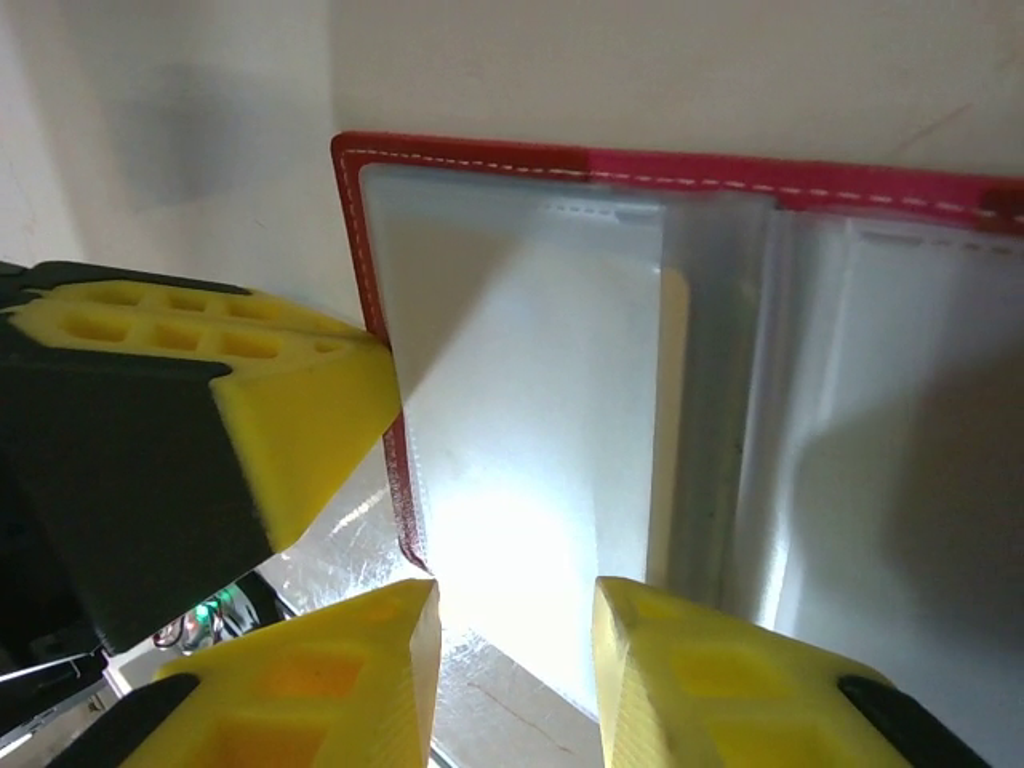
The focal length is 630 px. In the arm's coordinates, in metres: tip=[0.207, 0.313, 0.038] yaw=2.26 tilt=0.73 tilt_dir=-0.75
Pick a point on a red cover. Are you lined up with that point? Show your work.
Red cover: pixel (986, 204)
Going straight down, the gripper lands at: (569, 561)
Offset right in the image ≈ 0.035 m
Offset up in the image ≈ 0.063 m
Image right, in the arm's axes = (cos(yaw), sin(yaw)) = (cos(2.26), sin(2.26)) = (-0.636, 0.772)
Image up, in the arm's axes = (-sin(yaw), cos(yaw)) = (-0.772, -0.636)
Move = offset right · image right + offset up · image up = 0.035 · (-0.636, 0.772) + 0.063 · (-0.772, -0.636) = (-0.071, -0.013) m
New position = tip + move = (0.207, 0.313) + (-0.071, -0.013) = (0.136, 0.300) m
Length of the move = √((-0.071)² + (-0.013)²) = 0.072 m
Lined up (within 0.02 m)? 0.072 ≥ 0.02, so no
